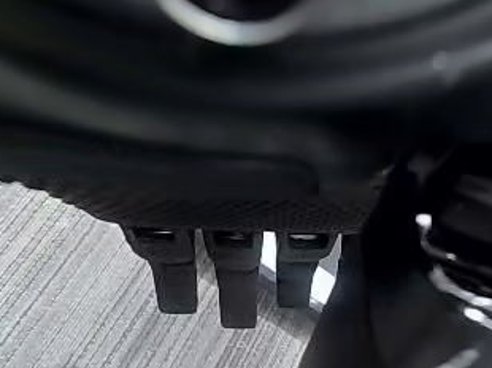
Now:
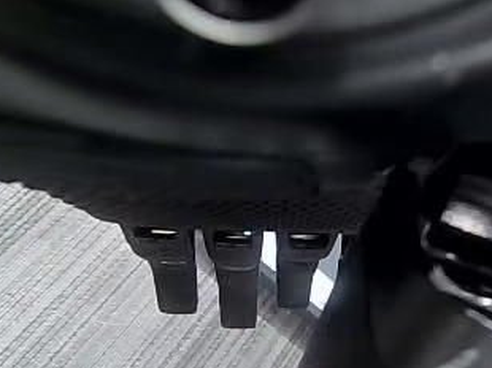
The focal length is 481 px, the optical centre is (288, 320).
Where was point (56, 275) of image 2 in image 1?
out of view
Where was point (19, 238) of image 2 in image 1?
out of view
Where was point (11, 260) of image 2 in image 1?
out of view
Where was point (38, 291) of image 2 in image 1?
out of view
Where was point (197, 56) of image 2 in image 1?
on the gripper
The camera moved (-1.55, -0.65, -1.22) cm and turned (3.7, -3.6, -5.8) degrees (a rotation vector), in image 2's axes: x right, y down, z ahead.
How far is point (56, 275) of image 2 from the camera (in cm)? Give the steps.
In image 1: out of view, so can't triangulate
Depth ~ 59.5 cm
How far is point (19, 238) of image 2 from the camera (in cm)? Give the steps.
In image 1: out of view, so can't triangulate
Depth ~ 58.7 cm
